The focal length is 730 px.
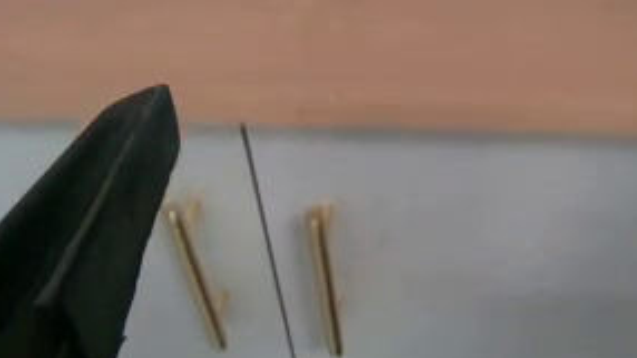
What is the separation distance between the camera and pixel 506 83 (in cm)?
36.0

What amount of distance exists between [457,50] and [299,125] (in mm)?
95

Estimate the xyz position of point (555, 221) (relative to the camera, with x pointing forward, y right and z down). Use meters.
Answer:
(0.427, 0.144, 0.025)

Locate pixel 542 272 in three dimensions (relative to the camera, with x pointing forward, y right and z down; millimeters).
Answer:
(472, 150, 62)

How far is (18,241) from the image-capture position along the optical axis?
0.311 ft

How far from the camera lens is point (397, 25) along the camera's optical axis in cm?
40.0

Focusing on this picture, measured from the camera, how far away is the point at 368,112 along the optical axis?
357 mm

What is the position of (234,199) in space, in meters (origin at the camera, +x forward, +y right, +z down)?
(0.441, -0.048, 0.011)

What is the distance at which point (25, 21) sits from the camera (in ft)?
1.40

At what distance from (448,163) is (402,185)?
0.111ft

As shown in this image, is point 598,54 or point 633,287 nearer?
point 598,54

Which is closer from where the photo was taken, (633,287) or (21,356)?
(21,356)

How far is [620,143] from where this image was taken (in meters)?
0.36

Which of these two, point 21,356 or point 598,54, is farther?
point 598,54

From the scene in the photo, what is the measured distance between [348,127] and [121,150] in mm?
274

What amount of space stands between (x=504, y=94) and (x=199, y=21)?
178 millimetres

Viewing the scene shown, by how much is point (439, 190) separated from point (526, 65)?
89 millimetres

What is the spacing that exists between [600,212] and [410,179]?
0.382ft

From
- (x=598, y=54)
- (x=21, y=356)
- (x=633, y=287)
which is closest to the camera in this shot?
(x=21, y=356)

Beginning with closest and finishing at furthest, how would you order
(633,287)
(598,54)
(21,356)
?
(21,356) → (598,54) → (633,287)

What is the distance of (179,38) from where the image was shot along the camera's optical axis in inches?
15.90

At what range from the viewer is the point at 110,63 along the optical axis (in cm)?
39.4

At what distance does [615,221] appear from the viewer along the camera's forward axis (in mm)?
421
